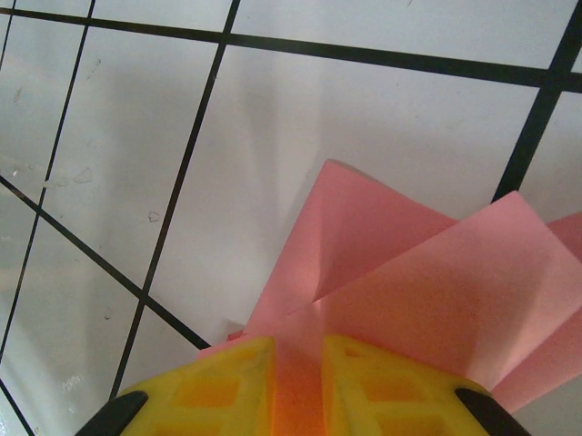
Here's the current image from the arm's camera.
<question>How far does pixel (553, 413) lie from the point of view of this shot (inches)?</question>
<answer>I'd say 2.7 in.</answer>
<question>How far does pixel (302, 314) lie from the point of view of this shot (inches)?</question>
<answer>I'd say 3.8 in.</answer>
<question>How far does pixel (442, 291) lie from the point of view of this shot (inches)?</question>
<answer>I'd say 3.1 in.</answer>
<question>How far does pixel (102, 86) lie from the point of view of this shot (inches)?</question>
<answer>I'd say 6.5 in.</answer>
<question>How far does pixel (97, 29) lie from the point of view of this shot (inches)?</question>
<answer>I'd say 6.7 in.</answer>
